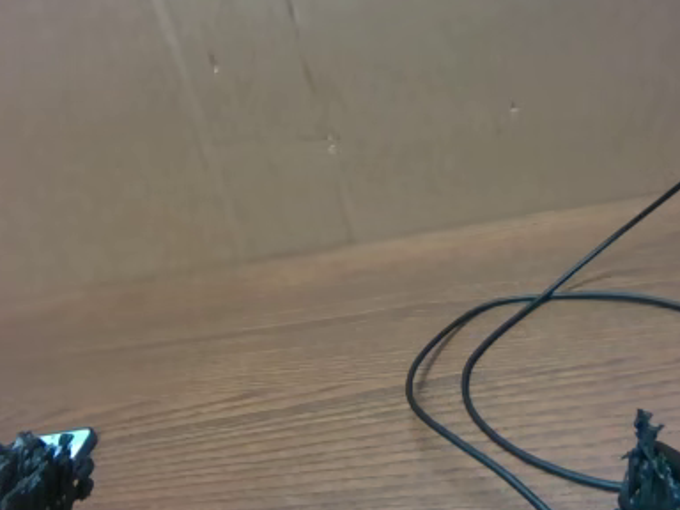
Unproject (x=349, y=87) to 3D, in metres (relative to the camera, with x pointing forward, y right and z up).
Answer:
(0.595, 0.010, 0.173)

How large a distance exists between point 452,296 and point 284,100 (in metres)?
0.281

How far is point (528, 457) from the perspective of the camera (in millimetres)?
321

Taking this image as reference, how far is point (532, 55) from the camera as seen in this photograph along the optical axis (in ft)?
1.785

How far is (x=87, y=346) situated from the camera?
2.007 feet

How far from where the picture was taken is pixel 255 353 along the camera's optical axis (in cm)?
50.7

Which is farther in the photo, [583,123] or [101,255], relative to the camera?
[101,255]

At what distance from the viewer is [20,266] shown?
2.603 feet

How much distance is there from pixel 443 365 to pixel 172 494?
0.204 metres

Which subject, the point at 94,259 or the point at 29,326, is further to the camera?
the point at 94,259

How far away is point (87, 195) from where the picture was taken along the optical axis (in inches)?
28.34

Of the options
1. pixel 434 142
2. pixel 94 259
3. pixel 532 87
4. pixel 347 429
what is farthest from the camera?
pixel 94 259

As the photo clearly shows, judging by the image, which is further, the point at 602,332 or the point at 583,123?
the point at 583,123

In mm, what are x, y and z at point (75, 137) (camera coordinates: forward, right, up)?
(689, -315, 140)

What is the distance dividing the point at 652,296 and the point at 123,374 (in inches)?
17.93

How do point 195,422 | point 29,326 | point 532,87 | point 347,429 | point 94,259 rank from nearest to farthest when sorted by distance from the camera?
point 347,429
point 195,422
point 532,87
point 29,326
point 94,259

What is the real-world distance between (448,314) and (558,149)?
225 mm

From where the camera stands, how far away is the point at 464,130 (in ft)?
1.929

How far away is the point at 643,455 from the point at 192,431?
15.31 inches

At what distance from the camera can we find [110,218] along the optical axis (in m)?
0.728

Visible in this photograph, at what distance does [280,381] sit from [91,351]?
0.838ft

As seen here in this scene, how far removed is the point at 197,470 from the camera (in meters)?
0.389

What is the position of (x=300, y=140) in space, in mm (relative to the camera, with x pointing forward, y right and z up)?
(631, -43, 125)
